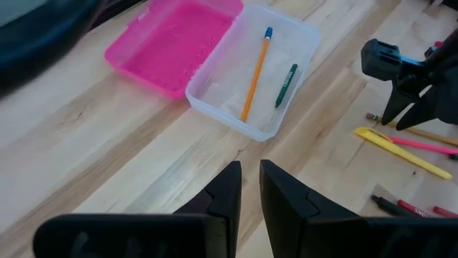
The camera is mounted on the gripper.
the green pen at (293, 69) horizontal side vs hand	right
the orange pencil at (268, 36) horizontal side vs hand	right
Vertical direction from the gripper's centerline to the orange pencil at (268, 36) in wrist view	up
